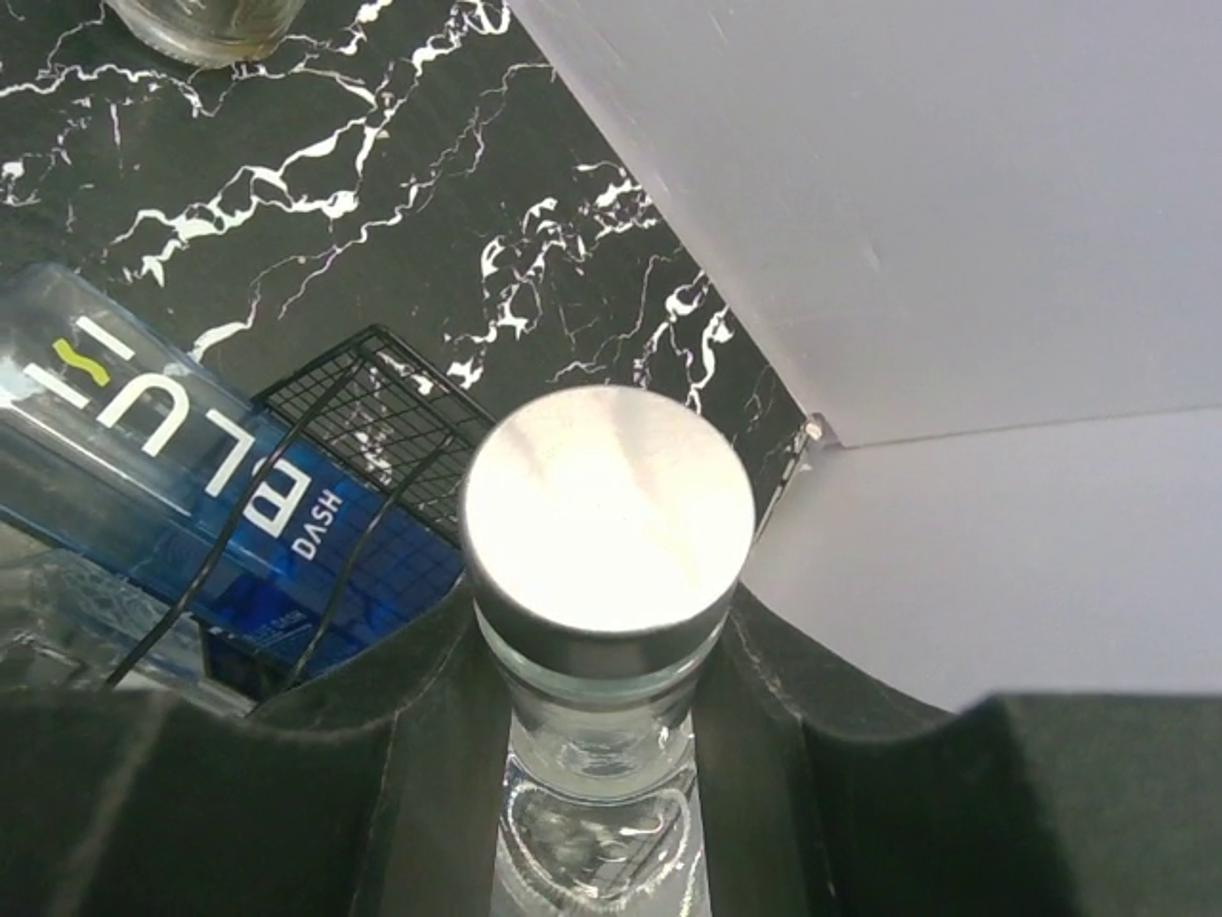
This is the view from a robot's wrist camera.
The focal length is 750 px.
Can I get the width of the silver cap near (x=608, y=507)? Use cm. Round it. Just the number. 3
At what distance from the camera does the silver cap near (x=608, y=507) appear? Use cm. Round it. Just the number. 9
